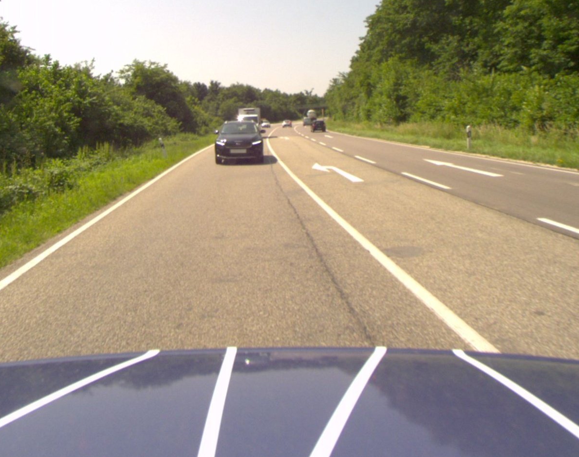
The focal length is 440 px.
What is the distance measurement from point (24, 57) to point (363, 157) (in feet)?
94.0

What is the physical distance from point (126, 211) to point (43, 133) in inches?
407

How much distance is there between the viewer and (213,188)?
11396 mm

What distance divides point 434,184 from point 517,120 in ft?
50.9

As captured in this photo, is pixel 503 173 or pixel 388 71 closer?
pixel 503 173

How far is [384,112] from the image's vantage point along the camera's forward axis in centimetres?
4358

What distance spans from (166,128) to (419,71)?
29.5m

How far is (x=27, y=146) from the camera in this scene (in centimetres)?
1428

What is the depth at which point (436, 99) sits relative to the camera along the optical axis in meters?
35.2

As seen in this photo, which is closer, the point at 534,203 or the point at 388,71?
the point at 534,203

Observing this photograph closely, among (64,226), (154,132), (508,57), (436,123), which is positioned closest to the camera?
(64,226)

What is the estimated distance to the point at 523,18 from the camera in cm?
3536

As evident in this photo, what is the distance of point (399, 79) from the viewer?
45.1m

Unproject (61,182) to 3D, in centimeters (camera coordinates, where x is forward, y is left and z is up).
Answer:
(1096, 603, 116)

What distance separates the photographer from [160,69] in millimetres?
46699

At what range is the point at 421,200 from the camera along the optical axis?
30.7 feet

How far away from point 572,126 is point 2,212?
2074 centimetres

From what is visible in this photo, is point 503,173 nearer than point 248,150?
Yes

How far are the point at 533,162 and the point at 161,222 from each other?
40.7 feet

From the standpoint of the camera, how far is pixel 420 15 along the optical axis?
171 feet

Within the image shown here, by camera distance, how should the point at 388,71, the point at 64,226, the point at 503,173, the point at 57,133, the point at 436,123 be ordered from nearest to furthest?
1. the point at 64,226
2. the point at 503,173
3. the point at 57,133
4. the point at 436,123
5. the point at 388,71

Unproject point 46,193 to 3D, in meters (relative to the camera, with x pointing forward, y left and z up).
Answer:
(10.11, 5.92, 0.79)

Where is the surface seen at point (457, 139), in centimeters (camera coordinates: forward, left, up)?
(2473, -896, 498)
